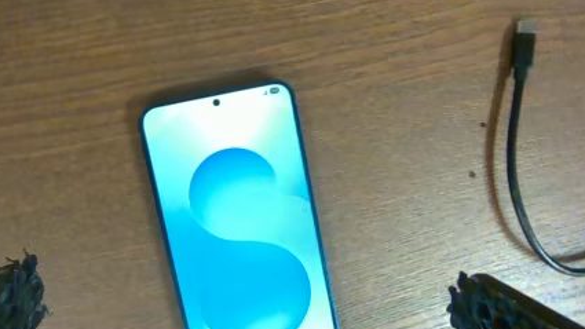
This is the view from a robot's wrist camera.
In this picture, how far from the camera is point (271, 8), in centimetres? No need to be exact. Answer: 22 centimetres
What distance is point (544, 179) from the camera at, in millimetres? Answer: 268 millimetres
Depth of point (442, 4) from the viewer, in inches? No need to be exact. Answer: 10 inches
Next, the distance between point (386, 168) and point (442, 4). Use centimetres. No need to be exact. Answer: 9 centimetres
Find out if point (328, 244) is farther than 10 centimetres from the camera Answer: yes
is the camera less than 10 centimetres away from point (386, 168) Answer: no
